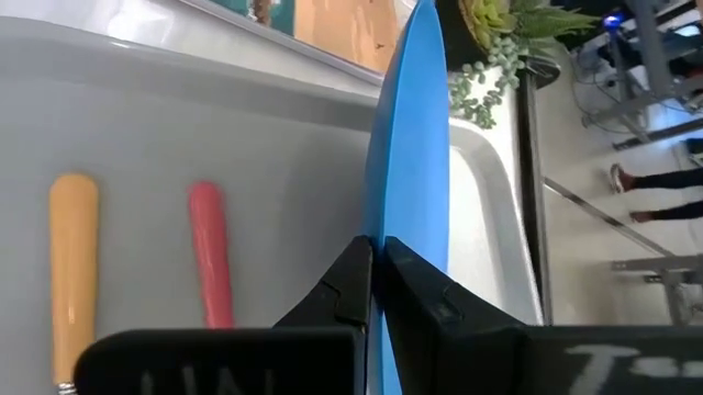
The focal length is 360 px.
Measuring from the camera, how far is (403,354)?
0.08 meters

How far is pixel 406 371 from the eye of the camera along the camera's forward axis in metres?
0.08

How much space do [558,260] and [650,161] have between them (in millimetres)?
2448

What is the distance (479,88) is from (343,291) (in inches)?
14.56

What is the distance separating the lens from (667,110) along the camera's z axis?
131.00 inches

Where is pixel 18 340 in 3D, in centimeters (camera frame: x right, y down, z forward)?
(-14.7, 6.4, 15.7)

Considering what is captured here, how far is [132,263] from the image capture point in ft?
0.62

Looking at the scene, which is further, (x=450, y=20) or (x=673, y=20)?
(x=673, y=20)

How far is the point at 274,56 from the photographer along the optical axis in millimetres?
268

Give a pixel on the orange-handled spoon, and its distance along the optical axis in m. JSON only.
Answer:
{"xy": [73, 269], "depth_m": 0.166}

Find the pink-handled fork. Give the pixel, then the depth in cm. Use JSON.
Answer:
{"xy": [210, 263], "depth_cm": 20.5}

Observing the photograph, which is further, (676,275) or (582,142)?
(582,142)

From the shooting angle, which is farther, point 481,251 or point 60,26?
point 481,251

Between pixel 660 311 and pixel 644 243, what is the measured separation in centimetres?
57.8

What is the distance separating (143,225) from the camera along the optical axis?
195 millimetres

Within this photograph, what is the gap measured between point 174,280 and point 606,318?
9.850ft

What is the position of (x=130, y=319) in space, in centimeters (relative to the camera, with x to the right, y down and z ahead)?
(-11.3, 6.3, 18.2)

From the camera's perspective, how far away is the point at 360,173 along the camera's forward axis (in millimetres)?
292

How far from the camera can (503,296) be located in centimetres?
36.3
